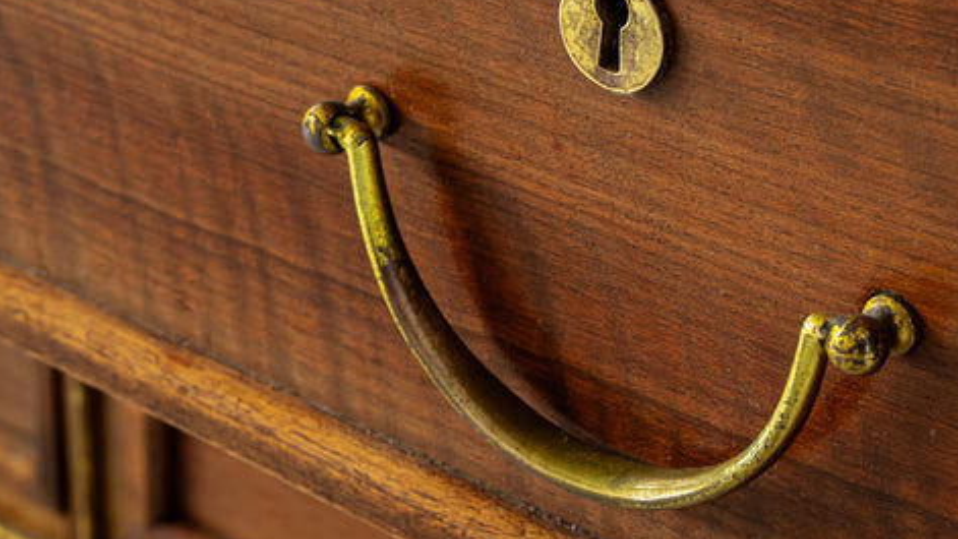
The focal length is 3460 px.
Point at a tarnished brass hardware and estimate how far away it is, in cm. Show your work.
Pixel: (535, 428)
Edge pixels: (304, 135), (792, 440)
Size in the image = √((792 − 304)² + (440 − 135)²) = 575 px
Real size ≈ 8.1 cm
Distance = focal length × real size / size in the image = 3460 × 8.1 / 575 = 48.7 cm
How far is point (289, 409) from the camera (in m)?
0.542
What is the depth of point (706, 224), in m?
0.465
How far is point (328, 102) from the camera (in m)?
0.492
